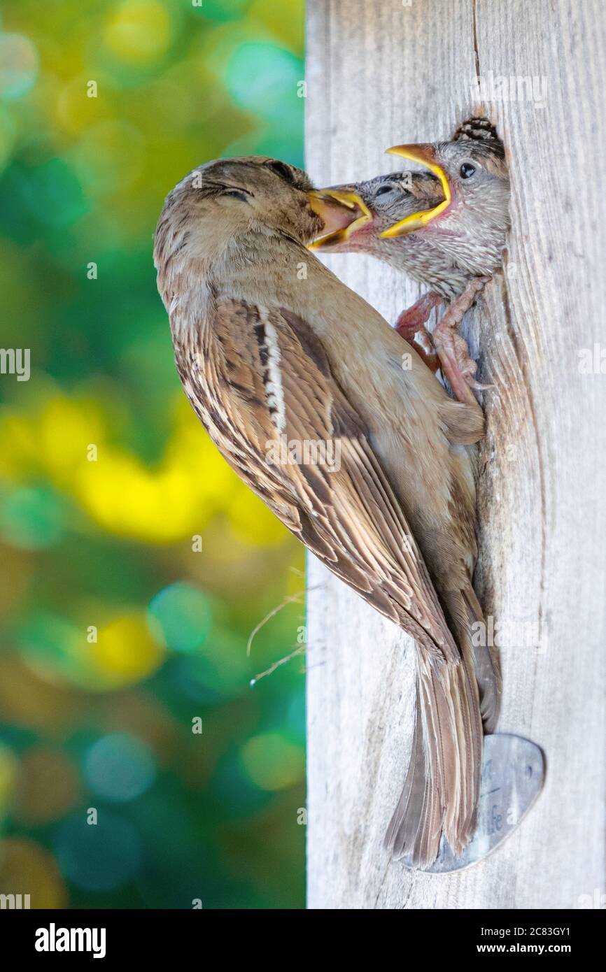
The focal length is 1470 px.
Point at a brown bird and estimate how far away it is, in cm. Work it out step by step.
Pixel: (378, 430)
Endpoints: (213, 162), (471, 833)
Size in pixels = √((471 - 213)² + (833 - 162)²) = 719 px
Actual size ≈ 14.0 cm
Distance from the camera = focal length × actual size / size in pixels = 1470 × 14.0 / 719 = 28.6 cm
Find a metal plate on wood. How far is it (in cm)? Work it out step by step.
Pixel: (498, 798)
Endpoints: (458, 870), (529, 740)
Size in pixels = √((529 - 458)² + (870 - 740)²) = 148 px
Actual size ≈ 2.8 cm
Distance from the camera = focal length × actual size / size in pixels = 1470 × 2.8 / 148 = 27.8 cm
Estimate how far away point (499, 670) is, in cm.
28.1
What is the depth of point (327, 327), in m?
0.288
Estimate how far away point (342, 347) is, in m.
0.286
